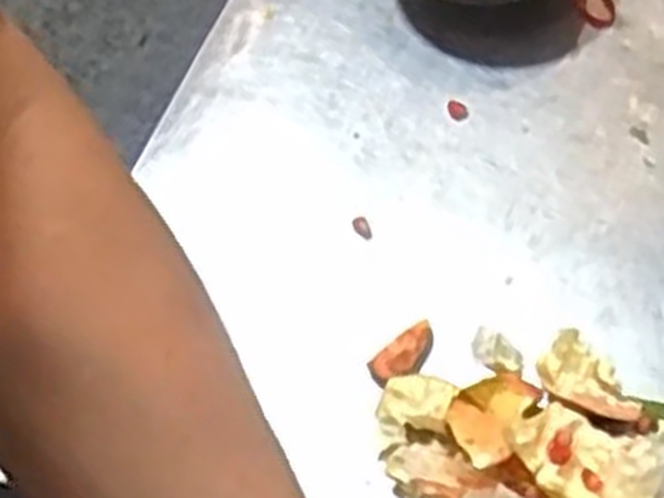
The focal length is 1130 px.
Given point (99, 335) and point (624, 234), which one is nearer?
point (99, 335)

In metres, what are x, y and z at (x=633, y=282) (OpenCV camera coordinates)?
(0.138, 0.015, 0.511)

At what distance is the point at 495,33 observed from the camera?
1.994 feet

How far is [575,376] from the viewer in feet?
1.545

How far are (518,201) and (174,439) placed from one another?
28.6 centimetres

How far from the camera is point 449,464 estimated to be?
0.453 meters

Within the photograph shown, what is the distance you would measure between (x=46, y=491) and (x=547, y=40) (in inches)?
15.32

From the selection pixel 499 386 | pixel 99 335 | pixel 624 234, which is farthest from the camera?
pixel 624 234

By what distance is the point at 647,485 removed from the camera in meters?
0.432

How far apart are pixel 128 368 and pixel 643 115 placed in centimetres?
35.3

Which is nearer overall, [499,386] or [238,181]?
[499,386]

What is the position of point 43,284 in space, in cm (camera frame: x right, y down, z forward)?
(-7.4, 0.9, 30.5)

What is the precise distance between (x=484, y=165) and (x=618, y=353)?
12.4 cm

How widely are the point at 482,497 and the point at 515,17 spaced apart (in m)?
0.293

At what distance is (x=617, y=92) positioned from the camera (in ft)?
1.906

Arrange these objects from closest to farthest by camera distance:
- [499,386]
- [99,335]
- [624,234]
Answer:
1. [99,335]
2. [499,386]
3. [624,234]

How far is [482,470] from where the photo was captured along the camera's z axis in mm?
448

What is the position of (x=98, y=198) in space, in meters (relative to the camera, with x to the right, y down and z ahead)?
(-0.063, -0.014, 0.316)

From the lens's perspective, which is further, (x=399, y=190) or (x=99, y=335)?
(x=399, y=190)

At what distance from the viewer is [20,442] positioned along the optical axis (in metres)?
0.315

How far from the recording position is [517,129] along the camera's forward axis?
0.573 m

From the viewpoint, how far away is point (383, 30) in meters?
0.615

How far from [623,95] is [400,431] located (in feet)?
0.737
